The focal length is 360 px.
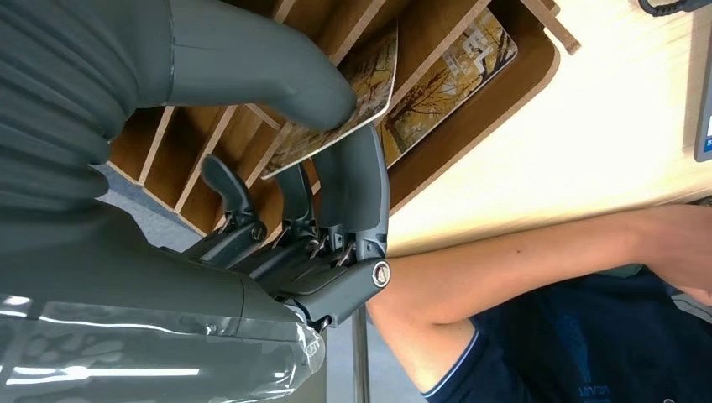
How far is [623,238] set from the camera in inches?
15.68
